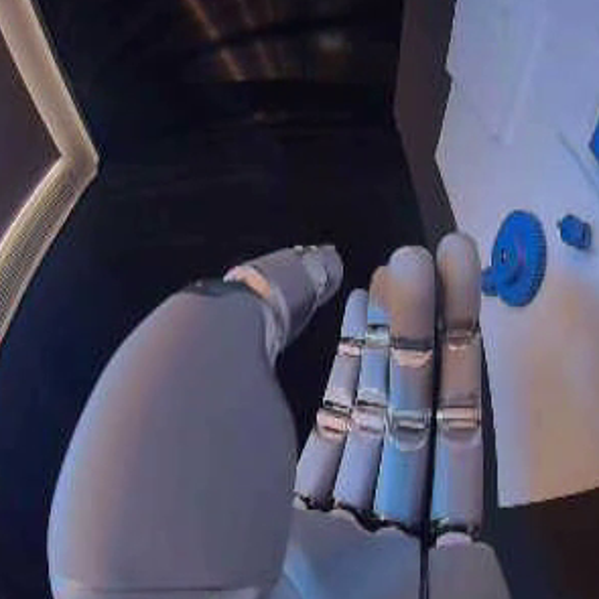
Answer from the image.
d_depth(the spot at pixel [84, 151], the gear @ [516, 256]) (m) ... 1.004
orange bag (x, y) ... No orange bag in view.
